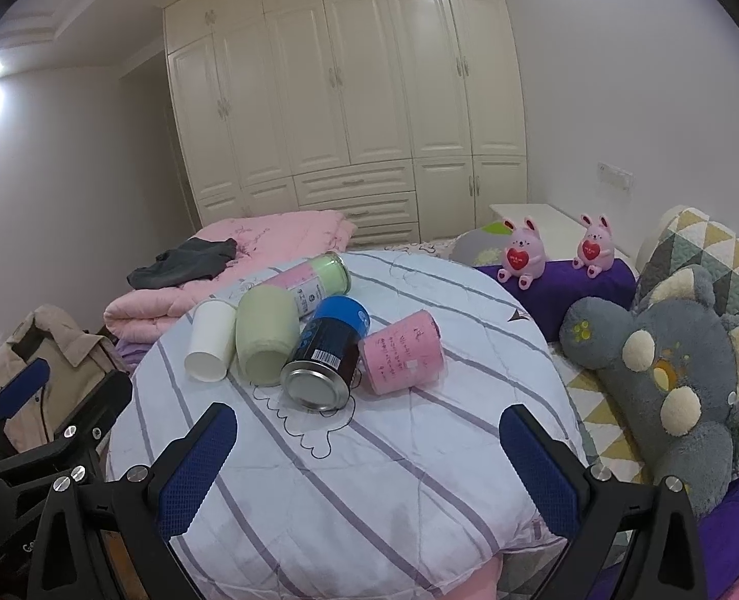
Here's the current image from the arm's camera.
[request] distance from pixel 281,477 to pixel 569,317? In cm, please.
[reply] 74.5 cm
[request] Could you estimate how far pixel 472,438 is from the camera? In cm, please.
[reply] 22.8 cm
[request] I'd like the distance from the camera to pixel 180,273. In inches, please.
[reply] 40.6 in
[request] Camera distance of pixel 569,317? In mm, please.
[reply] 681 mm
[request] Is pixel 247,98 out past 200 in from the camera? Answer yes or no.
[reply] no
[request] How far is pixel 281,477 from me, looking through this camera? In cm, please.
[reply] 21.9 cm
